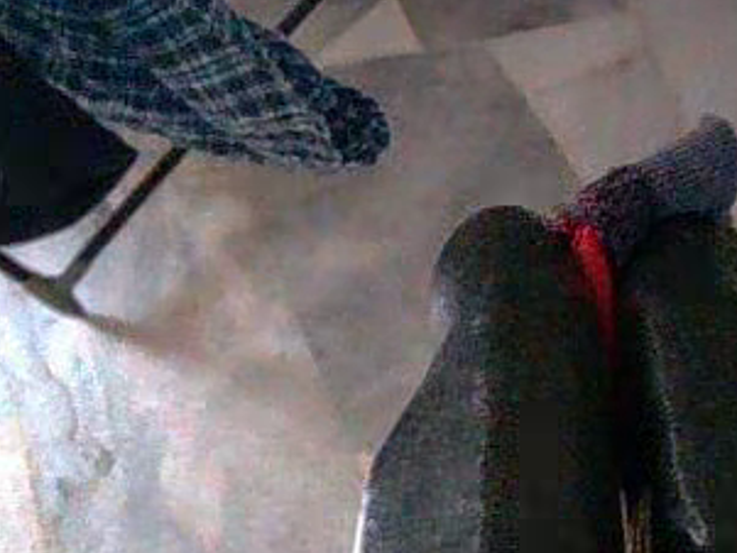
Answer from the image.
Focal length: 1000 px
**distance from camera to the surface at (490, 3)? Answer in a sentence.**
The surface at (490, 3) lies at roughly 94.8 centimeters from the camera.

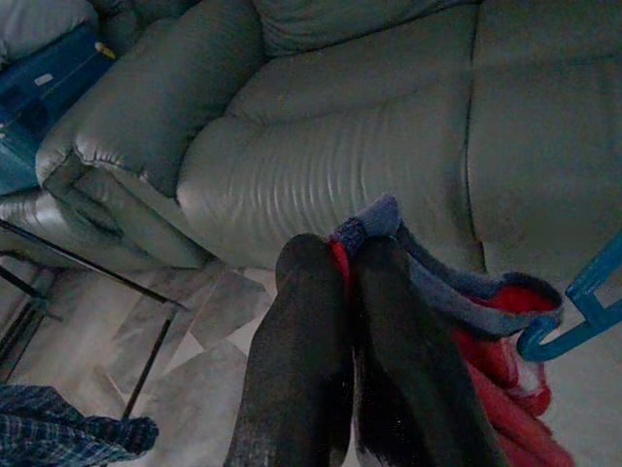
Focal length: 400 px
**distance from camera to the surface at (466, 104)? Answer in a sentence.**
The surface at (466, 104) lies at roughly 51.9 centimeters from the camera.

